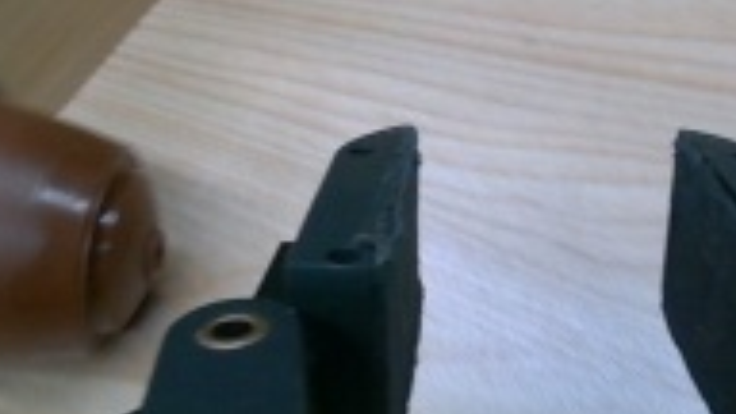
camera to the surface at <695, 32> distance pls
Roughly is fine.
177 mm.
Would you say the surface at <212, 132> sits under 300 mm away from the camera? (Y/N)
Y.
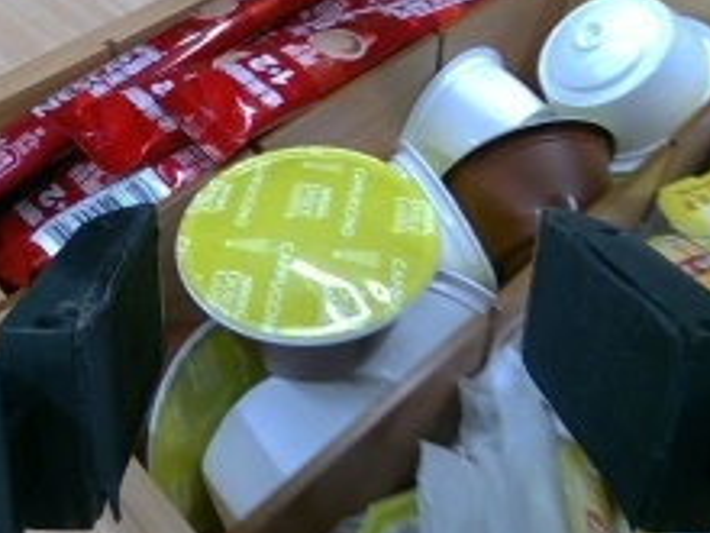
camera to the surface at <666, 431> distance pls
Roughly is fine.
74 mm.
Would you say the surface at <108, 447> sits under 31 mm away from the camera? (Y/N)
N.
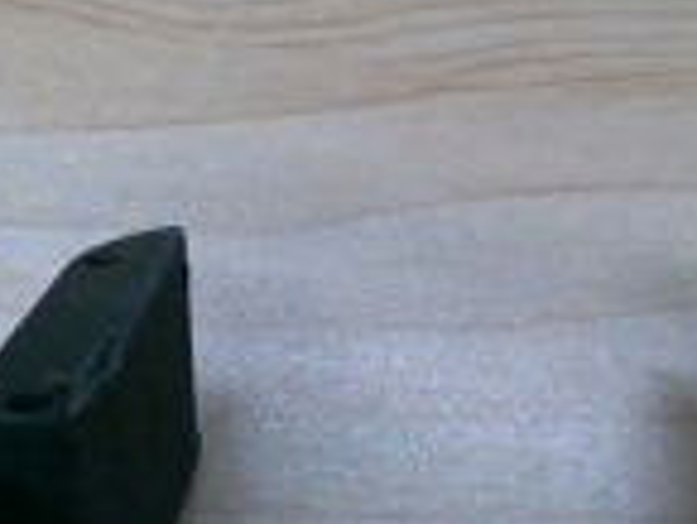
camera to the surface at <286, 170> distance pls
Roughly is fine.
124 mm.
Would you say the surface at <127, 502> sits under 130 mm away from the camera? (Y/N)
Y.
